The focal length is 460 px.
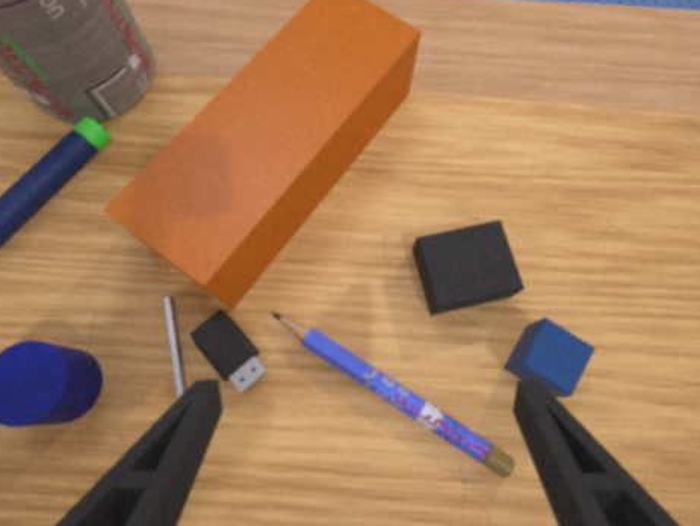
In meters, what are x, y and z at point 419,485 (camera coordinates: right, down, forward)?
(0.029, 0.094, 0.194)

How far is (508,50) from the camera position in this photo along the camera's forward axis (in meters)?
0.26

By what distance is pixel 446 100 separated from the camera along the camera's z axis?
251mm

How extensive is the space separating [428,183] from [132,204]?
5.40 inches

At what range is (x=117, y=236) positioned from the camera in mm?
226

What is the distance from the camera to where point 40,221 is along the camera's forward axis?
0.749 feet

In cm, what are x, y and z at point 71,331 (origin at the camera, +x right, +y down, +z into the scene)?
(-12.5, 3.1, 21.3)

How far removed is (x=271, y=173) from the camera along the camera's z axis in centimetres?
18.7

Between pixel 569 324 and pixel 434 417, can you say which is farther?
pixel 569 324

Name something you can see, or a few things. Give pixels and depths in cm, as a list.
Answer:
- cylinder (40, 384): 18.0 cm
- marker (40, 185): 22.0 cm
- plug (229, 351): 20.2 cm
- block (466, 266): 20.3 cm
- pencil (401, 398): 19.6 cm

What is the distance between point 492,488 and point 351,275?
0.11 metres

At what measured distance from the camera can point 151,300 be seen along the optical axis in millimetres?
217

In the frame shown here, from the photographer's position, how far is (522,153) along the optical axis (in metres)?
0.24

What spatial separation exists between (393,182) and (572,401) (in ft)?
0.44

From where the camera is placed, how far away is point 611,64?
0.26 meters

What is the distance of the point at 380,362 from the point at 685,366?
0.14 m
